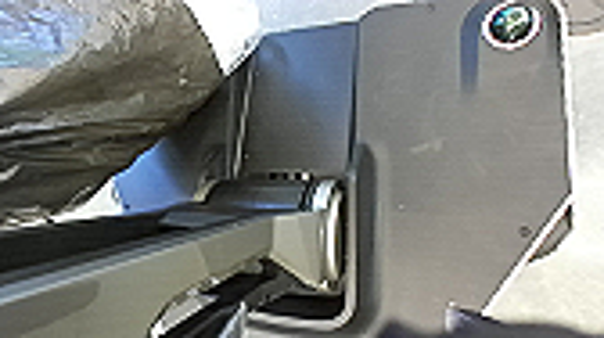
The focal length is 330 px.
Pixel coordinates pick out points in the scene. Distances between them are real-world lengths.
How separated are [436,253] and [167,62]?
1.221 ft

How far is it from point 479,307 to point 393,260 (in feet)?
0.326

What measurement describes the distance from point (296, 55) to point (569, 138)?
1.176ft

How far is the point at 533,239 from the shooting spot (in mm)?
341

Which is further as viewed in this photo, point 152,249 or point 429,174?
point 429,174

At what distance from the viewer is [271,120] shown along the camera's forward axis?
0.500 m

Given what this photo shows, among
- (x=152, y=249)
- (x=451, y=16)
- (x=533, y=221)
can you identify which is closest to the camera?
(x=152, y=249)

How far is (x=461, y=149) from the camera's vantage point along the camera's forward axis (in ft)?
1.236

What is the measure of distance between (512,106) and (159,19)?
391 millimetres

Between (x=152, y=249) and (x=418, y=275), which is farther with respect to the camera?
(x=418, y=275)

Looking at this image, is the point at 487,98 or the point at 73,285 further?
the point at 487,98

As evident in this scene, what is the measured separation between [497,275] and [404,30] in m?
0.309

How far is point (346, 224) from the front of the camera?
1.204 feet

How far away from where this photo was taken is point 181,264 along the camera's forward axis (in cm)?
17.5

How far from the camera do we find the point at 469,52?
0.384 m

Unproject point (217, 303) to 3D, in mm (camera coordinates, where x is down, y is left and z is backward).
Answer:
(111, 69, -267)

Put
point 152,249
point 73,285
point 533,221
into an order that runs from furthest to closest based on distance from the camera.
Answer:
point 533,221 > point 152,249 > point 73,285

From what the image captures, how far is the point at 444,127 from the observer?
1.265 ft

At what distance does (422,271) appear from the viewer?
0.371m

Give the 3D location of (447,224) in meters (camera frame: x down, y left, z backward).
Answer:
(0.064, -0.167, -0.371)

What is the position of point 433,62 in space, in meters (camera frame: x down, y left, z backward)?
(-0.130, -0.161, -0.397)

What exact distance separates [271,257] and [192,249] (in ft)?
0.306

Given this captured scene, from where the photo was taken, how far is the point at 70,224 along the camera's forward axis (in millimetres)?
230
